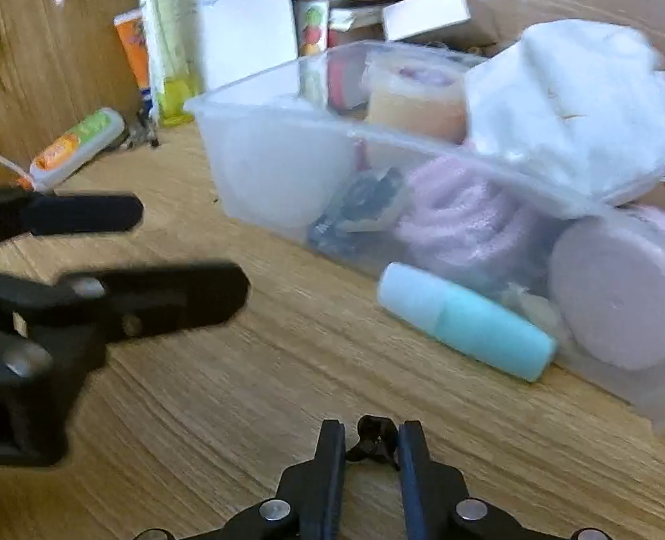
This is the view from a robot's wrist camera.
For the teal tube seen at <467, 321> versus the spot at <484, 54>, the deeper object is the spot at <484, 54>.
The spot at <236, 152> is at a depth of 18.2 cm.
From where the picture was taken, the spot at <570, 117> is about 10.1 cm away.
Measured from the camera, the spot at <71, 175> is 32.9 cm away.
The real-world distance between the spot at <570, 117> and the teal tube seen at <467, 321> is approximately 8.0 cm.
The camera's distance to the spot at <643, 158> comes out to 9.1 cm.
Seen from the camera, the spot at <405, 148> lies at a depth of 12.2 cm.
